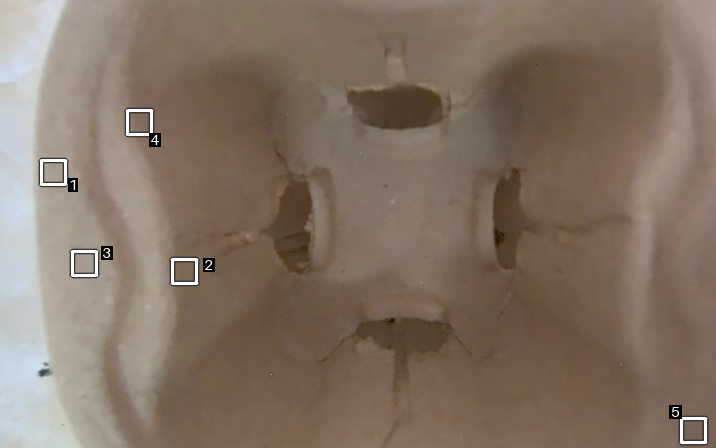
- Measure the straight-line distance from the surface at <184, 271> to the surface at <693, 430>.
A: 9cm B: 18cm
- A
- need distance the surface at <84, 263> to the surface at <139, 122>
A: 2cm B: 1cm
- A
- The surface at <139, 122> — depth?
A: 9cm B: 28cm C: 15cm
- A
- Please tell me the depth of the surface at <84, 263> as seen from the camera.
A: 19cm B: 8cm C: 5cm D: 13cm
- B
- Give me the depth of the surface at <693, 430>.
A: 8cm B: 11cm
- A
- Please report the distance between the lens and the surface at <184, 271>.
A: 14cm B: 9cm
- B
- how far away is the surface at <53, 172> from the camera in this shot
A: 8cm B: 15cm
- A
